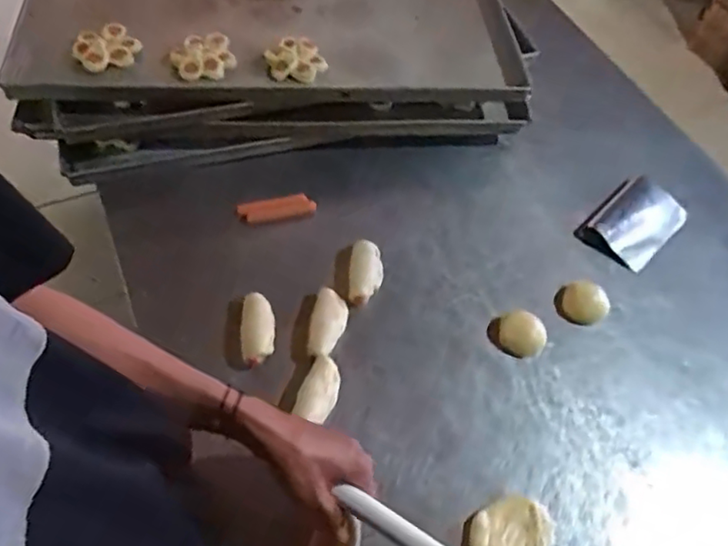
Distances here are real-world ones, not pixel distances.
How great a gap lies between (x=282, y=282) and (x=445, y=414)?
11.73 inches

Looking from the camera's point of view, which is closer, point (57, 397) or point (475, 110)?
point (57, 397)

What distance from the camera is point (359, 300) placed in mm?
759

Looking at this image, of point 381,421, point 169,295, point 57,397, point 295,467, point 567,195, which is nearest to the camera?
point 57,397

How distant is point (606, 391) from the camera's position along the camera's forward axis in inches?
29.41

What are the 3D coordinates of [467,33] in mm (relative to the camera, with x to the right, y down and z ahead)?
(164, -379, 960)

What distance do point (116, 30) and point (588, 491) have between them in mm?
859

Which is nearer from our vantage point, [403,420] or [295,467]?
[295,467]

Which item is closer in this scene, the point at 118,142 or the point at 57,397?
the point at 57,397

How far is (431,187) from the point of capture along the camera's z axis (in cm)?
90.0

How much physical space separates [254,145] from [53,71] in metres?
0.276

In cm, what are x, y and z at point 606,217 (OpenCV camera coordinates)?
(34.5, -7.9, 86.2)

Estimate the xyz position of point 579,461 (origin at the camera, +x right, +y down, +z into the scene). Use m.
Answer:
(0.248, 0.216, 0.698)

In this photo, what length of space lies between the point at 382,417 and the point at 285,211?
1.012ft

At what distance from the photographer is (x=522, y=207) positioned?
917mm

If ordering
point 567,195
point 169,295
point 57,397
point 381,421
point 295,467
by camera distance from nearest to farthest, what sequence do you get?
point 57,397, point 295,467, point 381,421, point 169,295, point 567,195

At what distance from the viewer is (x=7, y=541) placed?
0.272m

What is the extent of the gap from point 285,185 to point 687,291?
593mm

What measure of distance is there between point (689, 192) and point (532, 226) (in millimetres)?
266

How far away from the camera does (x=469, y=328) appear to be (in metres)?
0.779

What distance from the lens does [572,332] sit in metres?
0.790

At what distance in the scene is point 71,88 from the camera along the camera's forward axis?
802 millimetres

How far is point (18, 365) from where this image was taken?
0.321 metres
